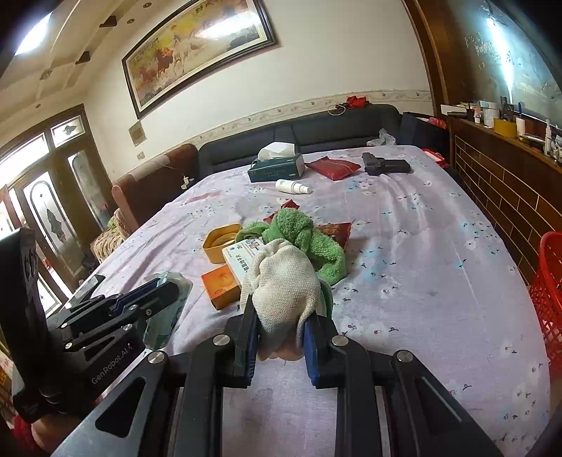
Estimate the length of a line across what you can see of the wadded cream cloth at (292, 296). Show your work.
Real size ≈ 3.3 cm
Endpoints: (255, 309), (321, 288)
Apparent size = √((321 - 255)² + (309 - 288)²) = 69 px
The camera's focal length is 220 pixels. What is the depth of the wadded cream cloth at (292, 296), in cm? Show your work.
Depth = focal length × real size / apparent size = 220 × 3.3 / 69 = 10.5 cm
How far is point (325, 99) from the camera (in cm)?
145.3
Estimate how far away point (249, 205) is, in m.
0.49
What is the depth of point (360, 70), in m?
1.20
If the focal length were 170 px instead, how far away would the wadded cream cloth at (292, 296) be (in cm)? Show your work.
Depth = focal length × real size / apparent size = 170 × 3.3 / 69 = 8.1 cm
